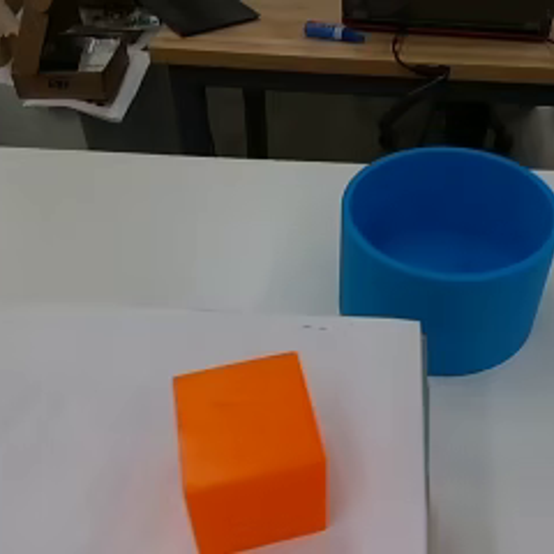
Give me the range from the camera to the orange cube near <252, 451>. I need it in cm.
25 cm
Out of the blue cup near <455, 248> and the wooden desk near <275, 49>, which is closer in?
the blue cup
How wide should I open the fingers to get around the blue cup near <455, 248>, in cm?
15 cm
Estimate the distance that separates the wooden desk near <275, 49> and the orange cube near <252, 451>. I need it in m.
1.08 m
